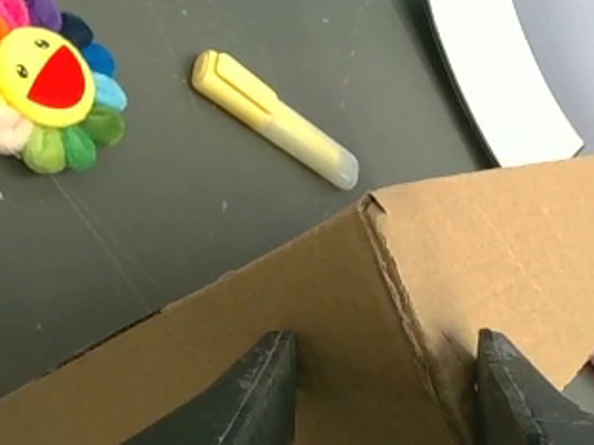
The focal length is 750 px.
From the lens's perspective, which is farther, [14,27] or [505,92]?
[505,92]

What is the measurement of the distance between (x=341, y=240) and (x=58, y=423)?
0.336 feet

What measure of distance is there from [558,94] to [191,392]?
2.322ft

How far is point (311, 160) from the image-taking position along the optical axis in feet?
1.39

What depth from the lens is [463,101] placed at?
585mm

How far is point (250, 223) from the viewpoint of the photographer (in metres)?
0.38

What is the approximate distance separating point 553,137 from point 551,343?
22.83 inches

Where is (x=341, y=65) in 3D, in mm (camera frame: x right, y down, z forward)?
(31, -103, 496)

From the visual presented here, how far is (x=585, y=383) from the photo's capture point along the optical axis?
0.62 meters

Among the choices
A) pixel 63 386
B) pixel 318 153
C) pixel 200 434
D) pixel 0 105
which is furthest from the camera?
pixel 318 153

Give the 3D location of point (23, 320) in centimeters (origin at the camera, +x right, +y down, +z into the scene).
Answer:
(-9.7, 3.5, 27.7)

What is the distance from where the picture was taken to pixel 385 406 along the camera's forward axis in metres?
0.14

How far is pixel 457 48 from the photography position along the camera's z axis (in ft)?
2.01

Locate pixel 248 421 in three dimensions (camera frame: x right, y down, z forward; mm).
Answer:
(-6, 26, 99)

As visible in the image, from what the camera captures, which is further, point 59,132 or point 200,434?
point 59,132

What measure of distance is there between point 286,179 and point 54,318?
164 millimetres

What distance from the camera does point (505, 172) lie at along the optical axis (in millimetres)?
189

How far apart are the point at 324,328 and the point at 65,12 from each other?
24.8 cm

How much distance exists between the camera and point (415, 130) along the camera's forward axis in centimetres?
54.4

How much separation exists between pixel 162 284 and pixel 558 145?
0.51 m

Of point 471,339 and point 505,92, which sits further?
point 505,92

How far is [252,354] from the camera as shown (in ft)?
0.43

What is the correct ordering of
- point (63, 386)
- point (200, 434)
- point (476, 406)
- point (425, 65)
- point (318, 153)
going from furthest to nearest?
point (425, 65)
point (318, 153)
point (63, 386)
point (476, 406)
point (200, 434)
